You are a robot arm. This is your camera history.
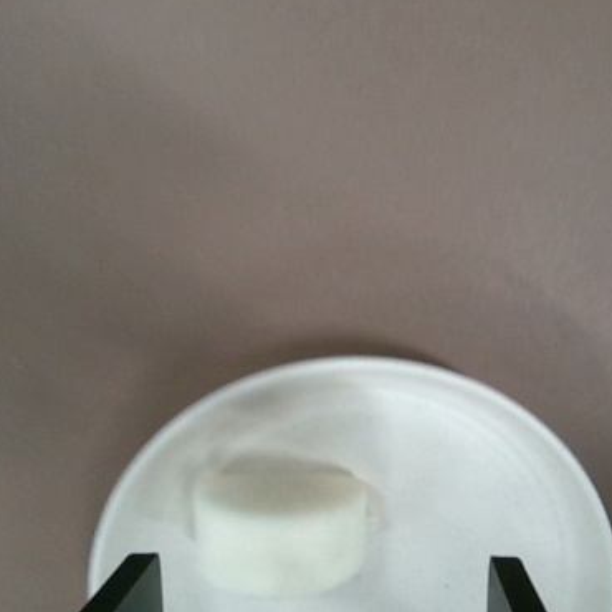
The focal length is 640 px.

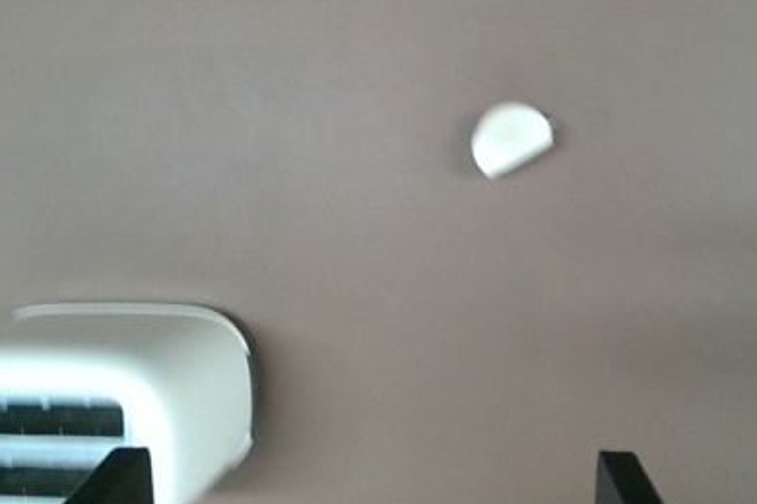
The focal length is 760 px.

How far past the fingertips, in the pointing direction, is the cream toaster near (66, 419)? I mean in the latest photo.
32.8 cm
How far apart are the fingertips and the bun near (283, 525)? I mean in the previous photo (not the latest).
6.8 cm
